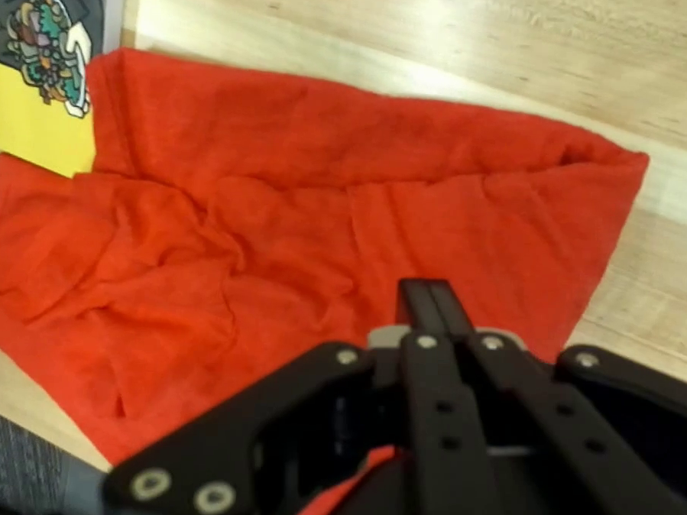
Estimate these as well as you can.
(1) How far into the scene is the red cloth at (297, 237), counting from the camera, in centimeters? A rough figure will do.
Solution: Roughly 28 cm from the viewpoint.
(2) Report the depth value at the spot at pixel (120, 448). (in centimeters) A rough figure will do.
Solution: Estimated at 36 cm.
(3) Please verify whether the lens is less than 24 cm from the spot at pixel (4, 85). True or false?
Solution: False.
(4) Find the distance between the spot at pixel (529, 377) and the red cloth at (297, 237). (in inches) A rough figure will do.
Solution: Somewhere around 7 in.
